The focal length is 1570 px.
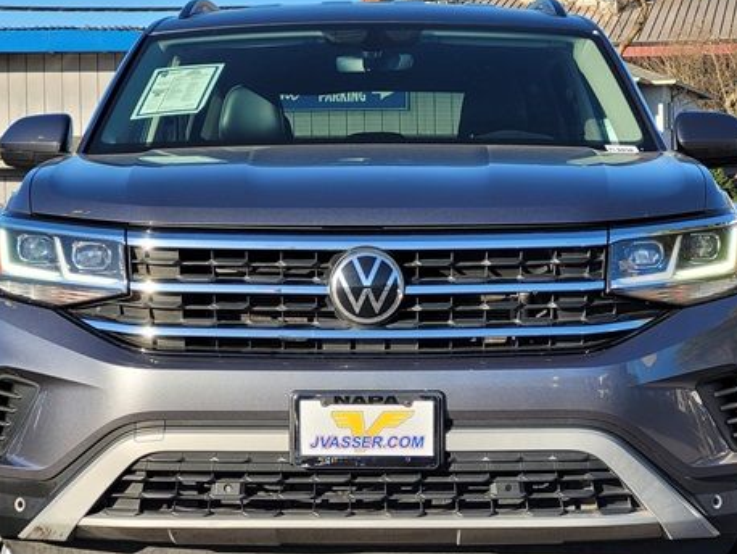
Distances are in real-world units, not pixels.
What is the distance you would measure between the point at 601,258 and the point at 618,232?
3.2 inches

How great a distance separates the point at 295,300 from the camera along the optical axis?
12.7 ft

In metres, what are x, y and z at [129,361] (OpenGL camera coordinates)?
(-0.58, -0.21, -3.82)

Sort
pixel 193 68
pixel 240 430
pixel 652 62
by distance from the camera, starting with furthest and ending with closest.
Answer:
pixel 652 62 > pixel 193 68 > pixel 240 430

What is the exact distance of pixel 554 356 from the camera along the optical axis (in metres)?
3.85

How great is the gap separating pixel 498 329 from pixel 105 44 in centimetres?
1706

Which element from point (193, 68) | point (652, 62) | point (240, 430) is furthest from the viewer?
point (652, 62)

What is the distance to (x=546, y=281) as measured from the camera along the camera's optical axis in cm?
390

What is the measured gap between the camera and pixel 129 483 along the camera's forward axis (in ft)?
12.6

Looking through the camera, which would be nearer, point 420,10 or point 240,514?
point 240,514

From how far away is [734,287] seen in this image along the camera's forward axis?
4.05m

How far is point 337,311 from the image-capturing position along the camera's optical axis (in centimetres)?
387

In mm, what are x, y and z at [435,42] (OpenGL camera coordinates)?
(239, 836, -5617)

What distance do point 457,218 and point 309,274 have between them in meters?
0.39

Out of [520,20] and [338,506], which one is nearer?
[338,506]

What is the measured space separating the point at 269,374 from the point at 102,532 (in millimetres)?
583

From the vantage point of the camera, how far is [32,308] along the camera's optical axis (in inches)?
157

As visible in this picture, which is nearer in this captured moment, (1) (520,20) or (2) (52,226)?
(2) (52,226)

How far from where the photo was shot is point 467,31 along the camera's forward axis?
5.67 meters

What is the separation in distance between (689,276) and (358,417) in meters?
0.94

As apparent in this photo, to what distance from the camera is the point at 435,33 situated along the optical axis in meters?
5.64

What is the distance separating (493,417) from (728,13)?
1874 inches

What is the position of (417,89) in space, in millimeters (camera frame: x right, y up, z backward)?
(168, 640, -5370)
